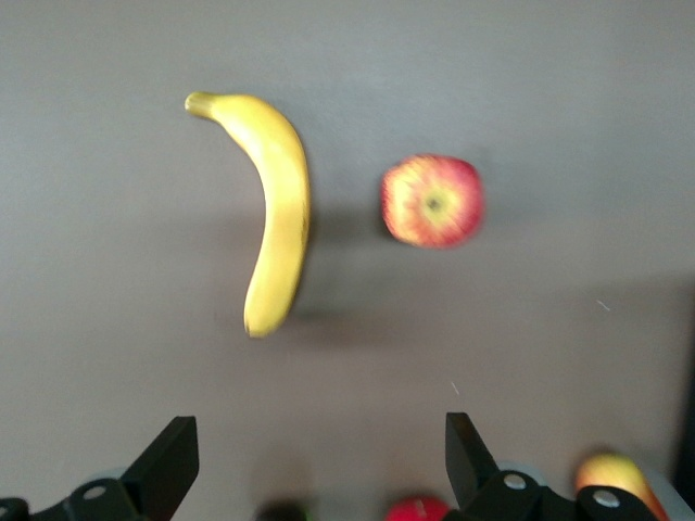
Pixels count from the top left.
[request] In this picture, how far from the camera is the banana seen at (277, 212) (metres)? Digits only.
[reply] 0.310
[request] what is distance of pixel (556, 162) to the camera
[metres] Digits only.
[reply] 0.332
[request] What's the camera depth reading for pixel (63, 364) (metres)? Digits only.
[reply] 0.370
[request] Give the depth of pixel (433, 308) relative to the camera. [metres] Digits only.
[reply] 0.360
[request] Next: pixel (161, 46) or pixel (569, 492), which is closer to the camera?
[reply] pixel (161, 46)
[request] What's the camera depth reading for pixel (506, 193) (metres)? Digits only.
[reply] 0.338
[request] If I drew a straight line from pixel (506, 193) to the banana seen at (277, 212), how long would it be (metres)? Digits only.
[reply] 0.182
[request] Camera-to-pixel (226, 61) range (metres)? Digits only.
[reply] 0.314
